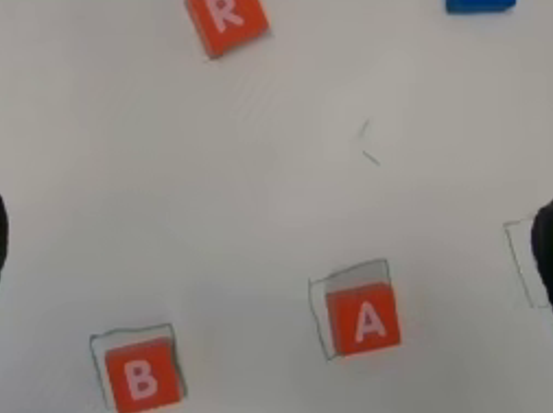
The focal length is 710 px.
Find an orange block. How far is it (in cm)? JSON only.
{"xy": [361, 309], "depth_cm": 33.7}
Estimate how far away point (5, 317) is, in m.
0.334
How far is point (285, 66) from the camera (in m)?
0.344
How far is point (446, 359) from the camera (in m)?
0.359
